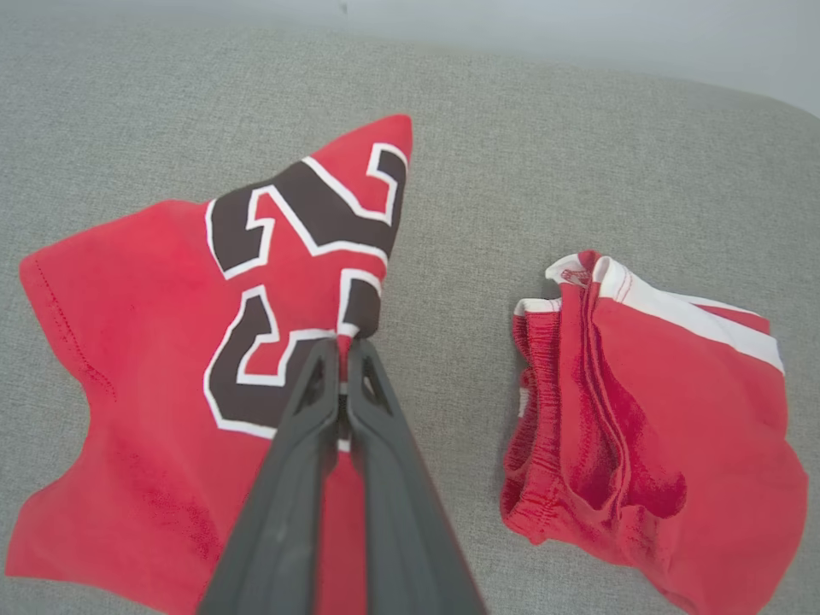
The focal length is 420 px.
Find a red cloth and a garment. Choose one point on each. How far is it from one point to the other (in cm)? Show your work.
Red cloth: at (657, 477), depth ≈ 17.7 cm
Garment: at (144, 336), depth ≈ 18.1 cm
Difference across the image ≈ 22.9 cm
Depth difference = 18.1 − 17.7 = 0.4 cm
Distance = √(difference across the image² + depth difference²) = √(22.9² + 0.4²) = 22.9 cm
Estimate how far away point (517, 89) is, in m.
0.310
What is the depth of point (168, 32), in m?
0.327
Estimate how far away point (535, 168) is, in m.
0.283
